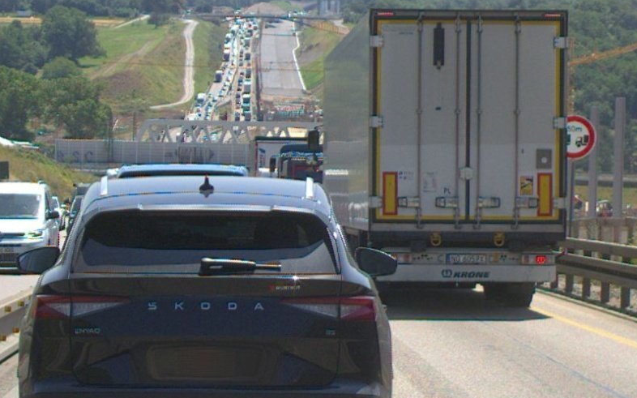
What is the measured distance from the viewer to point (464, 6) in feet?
118

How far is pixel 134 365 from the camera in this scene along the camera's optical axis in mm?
12573

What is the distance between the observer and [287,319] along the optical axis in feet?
41.0

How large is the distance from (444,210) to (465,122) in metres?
1.17

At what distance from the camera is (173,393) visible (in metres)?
12.5

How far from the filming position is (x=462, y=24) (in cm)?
3608

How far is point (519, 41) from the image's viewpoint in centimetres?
3613

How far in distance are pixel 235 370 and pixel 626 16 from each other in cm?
2406

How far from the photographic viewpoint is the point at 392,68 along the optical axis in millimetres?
35963

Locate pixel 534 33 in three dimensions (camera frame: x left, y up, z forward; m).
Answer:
(-2.81, 2.13, 36.14)

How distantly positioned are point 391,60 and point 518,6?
1.79 metres

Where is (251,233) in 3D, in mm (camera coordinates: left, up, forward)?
(308, -159, 12702)

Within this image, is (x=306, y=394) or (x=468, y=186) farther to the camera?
(x=468, y=186)

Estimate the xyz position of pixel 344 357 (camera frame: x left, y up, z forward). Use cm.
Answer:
(-11, -71, 1249)

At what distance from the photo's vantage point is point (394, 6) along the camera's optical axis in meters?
36.1

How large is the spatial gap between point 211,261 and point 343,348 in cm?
72

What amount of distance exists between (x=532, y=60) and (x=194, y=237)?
23.8 metres

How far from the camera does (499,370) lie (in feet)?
79.9

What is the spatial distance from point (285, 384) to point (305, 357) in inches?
6.0
